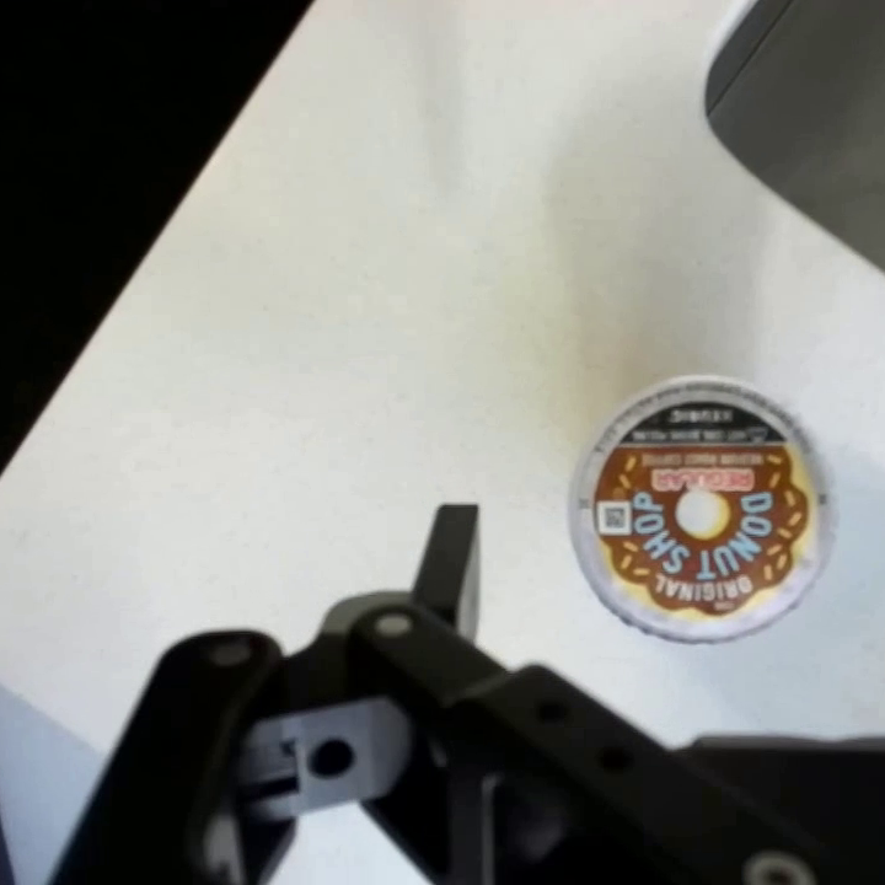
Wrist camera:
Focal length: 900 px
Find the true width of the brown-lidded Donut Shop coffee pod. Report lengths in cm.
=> 4.7 centimetres
